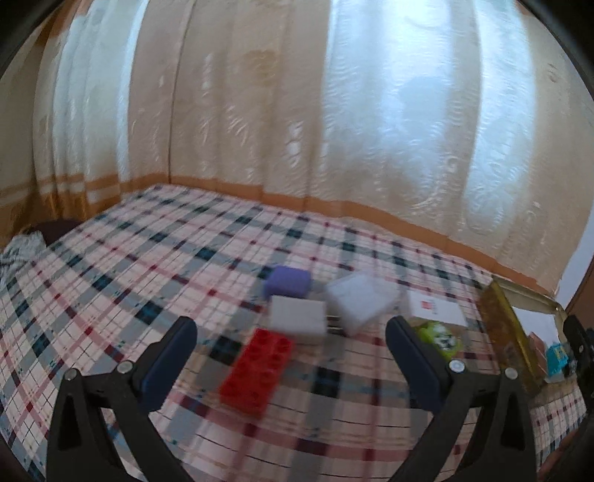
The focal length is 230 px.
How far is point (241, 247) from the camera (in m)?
0.290
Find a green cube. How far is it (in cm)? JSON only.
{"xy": [440, 335], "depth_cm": 16.4}
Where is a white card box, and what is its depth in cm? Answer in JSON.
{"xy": [434, 309], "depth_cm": 20.1}
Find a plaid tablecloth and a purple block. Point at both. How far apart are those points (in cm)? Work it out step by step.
Plaid tablecloth: pixel (148, 260), depth ≈ 23.7 cm
Purple block: pixel (287, 281), depth ≈ 21.6 cm
Gap in the image plane ≈ 17.0 cm
Depth gap = 23.7 - 21.6 = 2.1 cm
Straight-line distance = √(gap in the image plane² + depth gap²) = √(17.0² + 2.1²) = 17.1 cm
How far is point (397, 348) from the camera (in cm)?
8.7
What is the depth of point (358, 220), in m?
0.402
